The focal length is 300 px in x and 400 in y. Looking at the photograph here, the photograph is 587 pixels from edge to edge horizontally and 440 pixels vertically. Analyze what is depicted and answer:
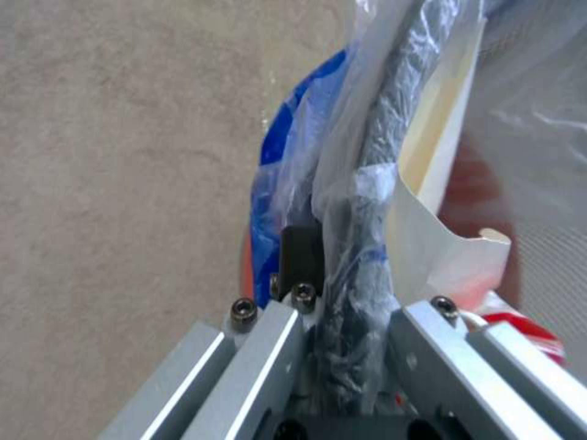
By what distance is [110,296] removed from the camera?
375 millimetres

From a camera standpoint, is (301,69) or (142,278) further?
(301,69)

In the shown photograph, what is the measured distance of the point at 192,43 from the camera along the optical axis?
1.711 feet

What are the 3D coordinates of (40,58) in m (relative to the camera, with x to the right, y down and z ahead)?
(-0.341, -0.162, 0.405)

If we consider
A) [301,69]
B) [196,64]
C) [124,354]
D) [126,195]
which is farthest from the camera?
[301,69]

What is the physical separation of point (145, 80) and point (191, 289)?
254 mm

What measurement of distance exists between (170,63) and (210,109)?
8.4cm

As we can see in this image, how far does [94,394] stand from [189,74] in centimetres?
37.3

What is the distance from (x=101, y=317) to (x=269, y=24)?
50.4 cm

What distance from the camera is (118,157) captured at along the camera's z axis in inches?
16.36

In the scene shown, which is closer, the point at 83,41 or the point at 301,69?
the point at 83,41

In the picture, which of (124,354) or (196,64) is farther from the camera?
(196,64)

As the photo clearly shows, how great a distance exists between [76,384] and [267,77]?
1.530 ft

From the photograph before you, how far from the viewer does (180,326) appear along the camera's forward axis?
0.40m

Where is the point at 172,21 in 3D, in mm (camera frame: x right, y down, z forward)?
(-207, -253, 514)

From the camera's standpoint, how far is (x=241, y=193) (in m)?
0.49

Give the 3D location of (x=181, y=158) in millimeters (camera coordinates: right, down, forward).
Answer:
(-169, -68, 457)

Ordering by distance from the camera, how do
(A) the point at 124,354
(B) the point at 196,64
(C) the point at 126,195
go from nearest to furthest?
(A) the point at 124,354 → (C) the point at 126,195 → (B) the point at 196,64

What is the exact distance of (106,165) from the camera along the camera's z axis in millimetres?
406

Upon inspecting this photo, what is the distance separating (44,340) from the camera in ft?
1.11

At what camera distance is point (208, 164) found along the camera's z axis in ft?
1.56

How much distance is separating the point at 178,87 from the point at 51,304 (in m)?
0.29

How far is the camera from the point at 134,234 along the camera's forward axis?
1.324ft
